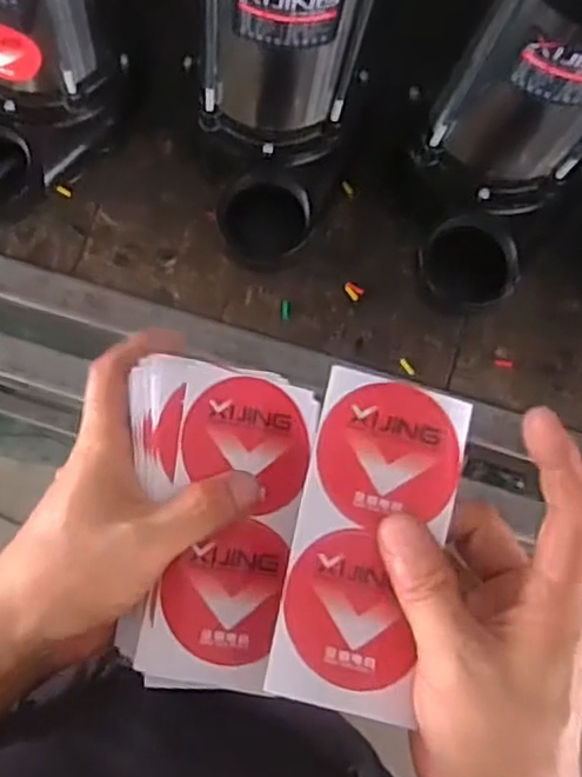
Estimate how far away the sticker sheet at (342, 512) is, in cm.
34.3
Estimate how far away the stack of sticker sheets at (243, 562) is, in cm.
36.6
